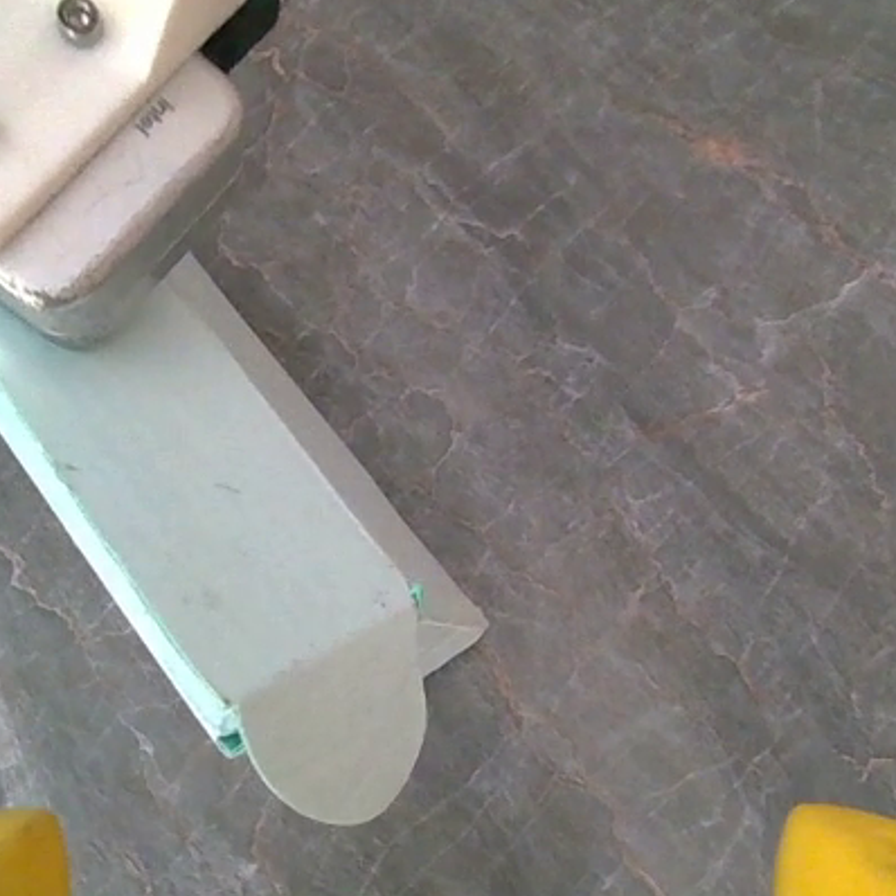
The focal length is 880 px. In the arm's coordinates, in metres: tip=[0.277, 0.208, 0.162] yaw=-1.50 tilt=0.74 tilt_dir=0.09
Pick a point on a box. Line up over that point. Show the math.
Box: at (233, 530)
Going straight down, the gripper lands at: (431, 805)
Offset right in the image ≈ -0.028 m
Offset up in the image ≈ 0.043 m
Image right, in the arm's axes = (cos(yaw), sin(yaw)) = (cos(-1.50), sin(-1.50)) = (0.071, -0.997)
Image up, in the arm's axes = (-sin(yaw), cos(yaw)) = (0.997, 0.071)
Move = offset right × image right + offset up × image up = -0.028 × (0.071, -0.997) + 0.043 × (0.997, 0.071) = (0.041, 0.031) m
New position = tip + move = (0.277, 0.208) + (0.041, 0.031) = (0.318, 0.239) m
Length of the move = √(0.041² + 0.031²) = 0.051 m
Lined up before moving (within 0.02 m)? 0.051 ≥ 0.02, so no
